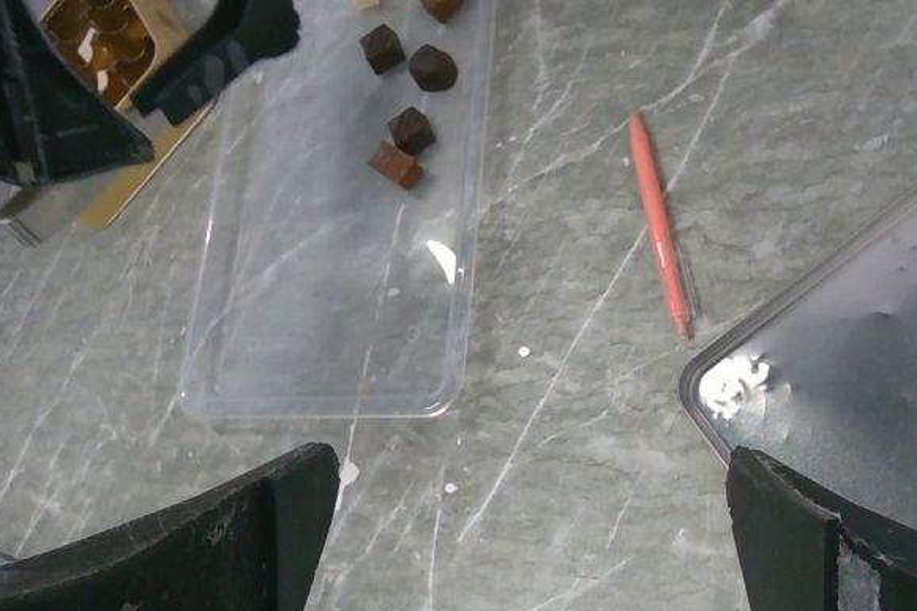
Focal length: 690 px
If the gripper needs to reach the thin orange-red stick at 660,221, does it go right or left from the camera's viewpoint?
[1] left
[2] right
2

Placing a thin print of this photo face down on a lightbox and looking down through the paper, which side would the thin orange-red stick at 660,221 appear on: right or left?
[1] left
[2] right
1

